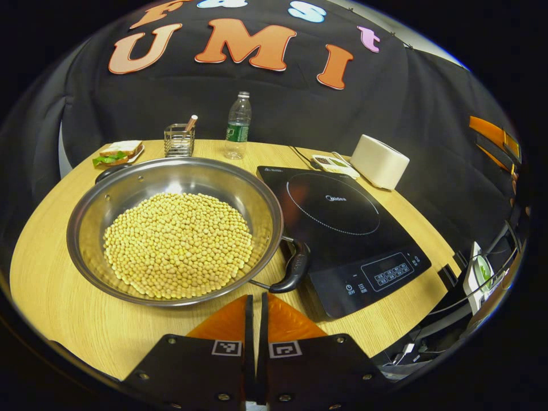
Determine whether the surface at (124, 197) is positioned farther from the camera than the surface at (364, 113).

no

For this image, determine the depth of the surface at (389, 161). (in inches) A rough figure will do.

21 inches

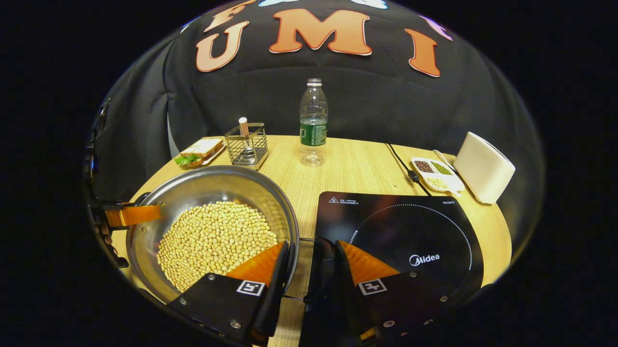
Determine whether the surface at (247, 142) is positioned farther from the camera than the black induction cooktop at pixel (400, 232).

yes

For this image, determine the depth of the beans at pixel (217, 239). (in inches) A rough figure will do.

7 inches

